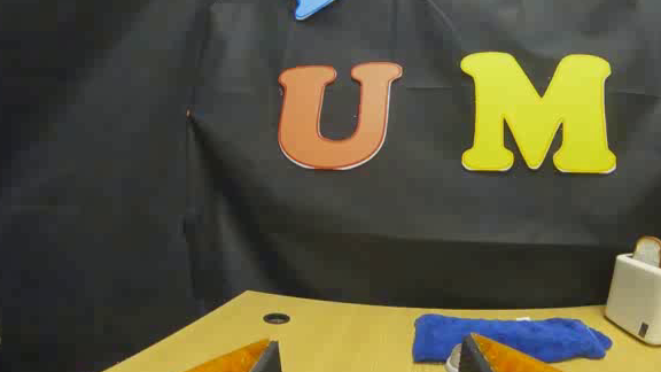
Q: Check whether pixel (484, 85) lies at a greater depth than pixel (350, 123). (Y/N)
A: N
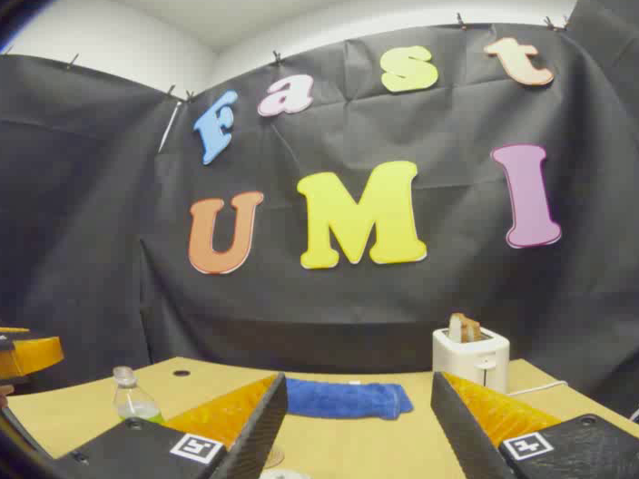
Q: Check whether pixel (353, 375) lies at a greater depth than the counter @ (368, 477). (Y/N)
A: Y
